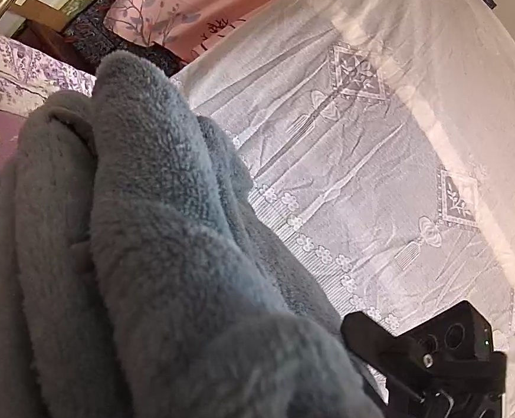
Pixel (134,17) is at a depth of 1006 mm.
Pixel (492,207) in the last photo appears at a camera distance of 889 mm.
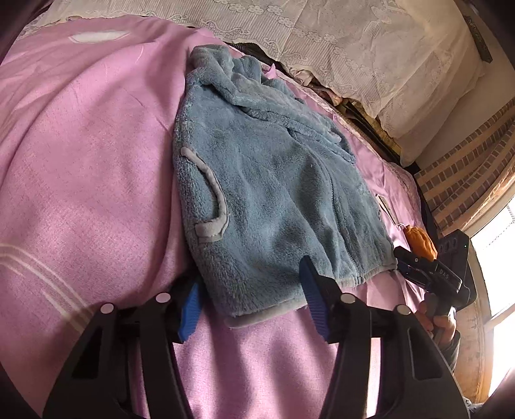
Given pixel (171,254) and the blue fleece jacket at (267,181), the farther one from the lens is the blue fleece jacket at (267,181).
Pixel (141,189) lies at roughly 103 mm from the camera.
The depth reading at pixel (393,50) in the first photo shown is 836 mm.
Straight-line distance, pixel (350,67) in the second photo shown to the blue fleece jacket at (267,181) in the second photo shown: 693 mm.
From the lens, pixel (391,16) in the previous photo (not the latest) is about 825 mm away.
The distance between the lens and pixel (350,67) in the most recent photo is 518 mm.
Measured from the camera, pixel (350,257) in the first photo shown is 924 mm away.
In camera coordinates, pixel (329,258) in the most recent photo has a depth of 155 mm.
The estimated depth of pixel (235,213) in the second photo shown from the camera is 124 mm.
